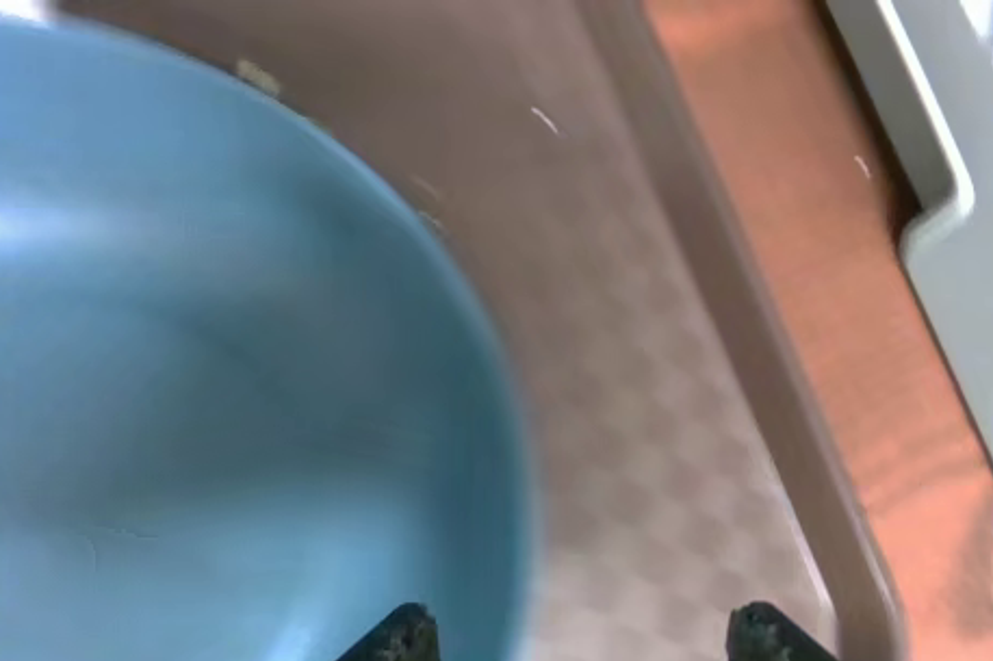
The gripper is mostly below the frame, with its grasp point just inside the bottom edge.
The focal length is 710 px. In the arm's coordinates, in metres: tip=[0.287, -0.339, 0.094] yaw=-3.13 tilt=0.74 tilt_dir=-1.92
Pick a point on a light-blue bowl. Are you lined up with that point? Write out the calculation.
Light-blue bowl: pixel (207, 456)
Where the gripper would land if lowered vertically: (465, 598)
Error right in the image ≈ -0.065 m
Error up in the image ≈ 0.034 m
Image right, in the arm's axes = (cos(yaw), sin(yaw)) = (cos(-3.13), sin(-3.13)) = (-1.000, -0.012)
Image up, in the arm's axes = (-sin(yaw), cos(yaw)) = (0.012, -1.000)
Move = error right · image right + error up · image up = -0.065 · (-1.000, -0.012) + 0.034 · (0.012, -1.000) = (0.065, -0.033) m
Target = tip + move = (0.287, -0.339) + (0.065, -0.033) = (0.352, -0.372) m
Length of the move = √(0.065² + (-0.033)²) = 0.073 m
Lined up (within 0.02 m)? 0.073 ≥ 0.02, so no
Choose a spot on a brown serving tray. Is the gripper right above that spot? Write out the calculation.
Brown serving tray: pixel (499, 98)
Where the gripper would land if lowered vertically: (465, 598)
Error right in the image ≈ 0.003 m
Error up in the image ≈ 0.146 m
Image right, in the arm's axes = (cos(yaw), sin(yaw)) = (cos(-3.13), sin(-3.13)) = (-1.000, -0.012)
Image up, in the arm's axes = (-sin(yaw), cos(yaw)) = (0.012, -1.000)
Move = error right · image right + error up · image up = 0.003 · (-1.000, -0.012) + 0.146 · (0.012, -1.000) = (-0.001, -0.146) m
Target = tip + move = (0.287, -0.339) + (-0.001, -0.146) = (0.286, -0.485) m
Length of the move = √((-0.001)² + (-0.146)²) = 0.146 m
Lined up (within 0.02 m)? 0.146 ≥ 0.02, so no
